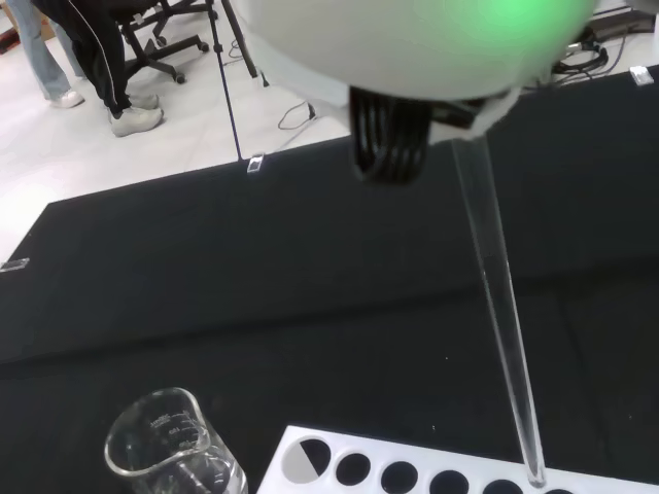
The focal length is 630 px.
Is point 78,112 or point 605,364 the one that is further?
point 78,112

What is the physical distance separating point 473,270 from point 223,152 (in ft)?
7.09

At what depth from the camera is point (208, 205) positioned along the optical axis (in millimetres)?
832

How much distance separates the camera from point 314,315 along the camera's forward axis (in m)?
0.61

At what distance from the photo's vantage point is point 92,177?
9.227 ft

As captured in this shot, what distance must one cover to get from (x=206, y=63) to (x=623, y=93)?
3111mm

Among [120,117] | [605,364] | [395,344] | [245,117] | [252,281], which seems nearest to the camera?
[605,364]

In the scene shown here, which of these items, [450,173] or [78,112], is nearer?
[450,173]

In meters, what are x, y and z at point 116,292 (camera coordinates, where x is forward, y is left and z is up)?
(0.736, 0.251, -0.052)

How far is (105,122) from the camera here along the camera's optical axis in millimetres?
3281

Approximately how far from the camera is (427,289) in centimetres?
59.6

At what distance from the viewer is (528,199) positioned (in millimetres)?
656

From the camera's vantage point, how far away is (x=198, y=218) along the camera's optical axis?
815 millimetres

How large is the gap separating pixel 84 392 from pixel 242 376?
16.8cm

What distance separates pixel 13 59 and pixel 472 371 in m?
5.14

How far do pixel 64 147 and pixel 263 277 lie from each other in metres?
2.86

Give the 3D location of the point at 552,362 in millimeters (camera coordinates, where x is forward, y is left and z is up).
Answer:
(496, -172, -90)

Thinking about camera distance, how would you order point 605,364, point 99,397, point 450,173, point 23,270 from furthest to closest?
point 23,270 → point 450,173 → point 99,397 → point 605,364

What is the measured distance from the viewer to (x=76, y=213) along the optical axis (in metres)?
0.92

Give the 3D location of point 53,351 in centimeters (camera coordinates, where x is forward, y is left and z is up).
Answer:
(68.7, 30.2, -11.2)

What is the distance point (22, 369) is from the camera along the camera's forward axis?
0.68 m

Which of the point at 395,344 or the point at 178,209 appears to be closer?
the point at 395,344

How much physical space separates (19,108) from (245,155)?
2083mm
